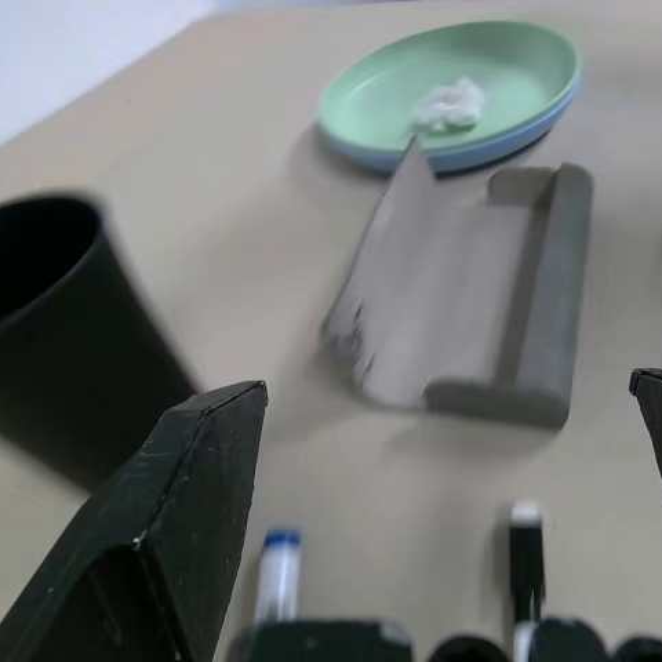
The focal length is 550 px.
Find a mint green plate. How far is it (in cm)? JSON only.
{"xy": [508, 72], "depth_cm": 40.3}
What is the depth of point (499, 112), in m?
0.371
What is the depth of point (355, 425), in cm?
22.5
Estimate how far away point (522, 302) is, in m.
0.253
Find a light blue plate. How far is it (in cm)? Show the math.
Location: (513, 142)
Endpoints: (321, 131), (581, 68)
Span in pixels = √((581 - 321)² + (131 - 68)²) = 268 px
Physical span ≈ 17.2 cm
Depth = focal length · physical span / span in pixels = 550 · 17.2 / 268 = 35.3 cm
